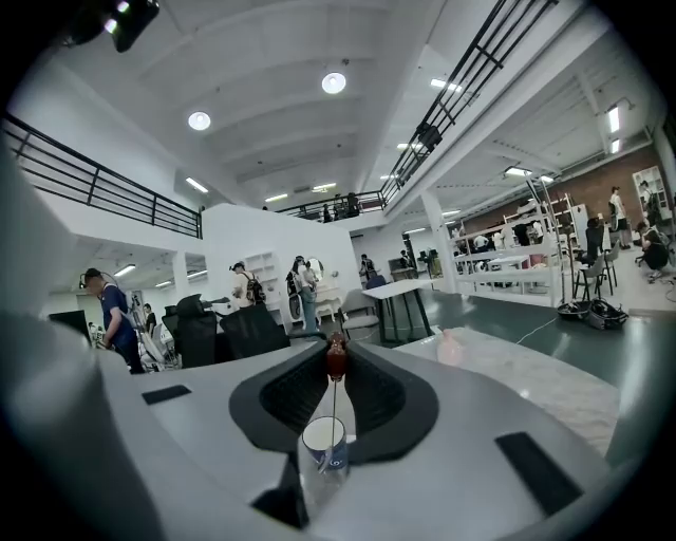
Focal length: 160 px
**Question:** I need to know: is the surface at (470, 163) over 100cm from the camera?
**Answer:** yes

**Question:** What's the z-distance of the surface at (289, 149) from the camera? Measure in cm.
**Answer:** It's 509.5cm away.

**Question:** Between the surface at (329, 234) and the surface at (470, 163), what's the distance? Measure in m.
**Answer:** They're about 3.223m apart.

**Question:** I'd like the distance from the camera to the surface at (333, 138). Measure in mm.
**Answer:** 4986mm, roughly.

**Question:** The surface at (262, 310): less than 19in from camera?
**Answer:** no

